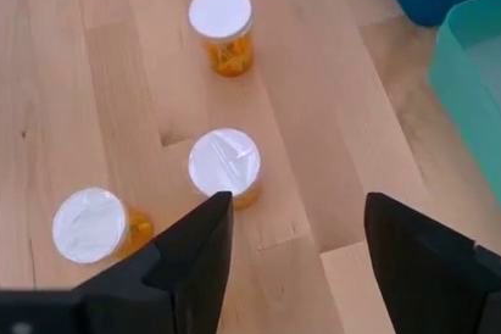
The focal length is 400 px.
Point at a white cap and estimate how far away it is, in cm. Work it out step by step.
Pixel: (90, 216)
Edge pixels: (89, 188), (89, 262)
Size in the image = 262 - 188 = 74 px
True size: about 4.4 cm
Distance = focal length * true size / size in the image = 400 * 4.4 / 74 = 23.8 cm
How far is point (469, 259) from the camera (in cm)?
7.0
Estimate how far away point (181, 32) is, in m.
0.36
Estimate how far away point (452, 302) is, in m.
0.07
